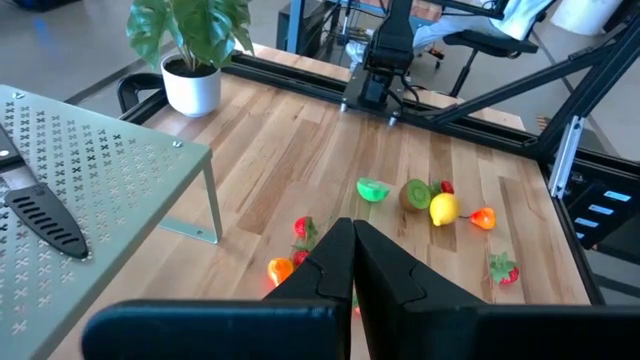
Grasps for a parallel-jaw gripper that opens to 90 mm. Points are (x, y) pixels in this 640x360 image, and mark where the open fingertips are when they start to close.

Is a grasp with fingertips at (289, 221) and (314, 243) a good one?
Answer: Yes

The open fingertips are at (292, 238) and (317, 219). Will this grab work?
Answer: Yes

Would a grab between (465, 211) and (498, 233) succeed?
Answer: Yes

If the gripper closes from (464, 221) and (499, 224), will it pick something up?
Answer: Yes

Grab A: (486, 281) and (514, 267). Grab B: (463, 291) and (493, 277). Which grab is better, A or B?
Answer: A

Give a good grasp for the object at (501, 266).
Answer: [[485, 281], [520, 276]]

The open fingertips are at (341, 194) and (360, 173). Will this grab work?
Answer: No

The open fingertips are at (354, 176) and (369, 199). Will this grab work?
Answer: No

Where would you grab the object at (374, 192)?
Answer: [[345, 198], [393, 189]]

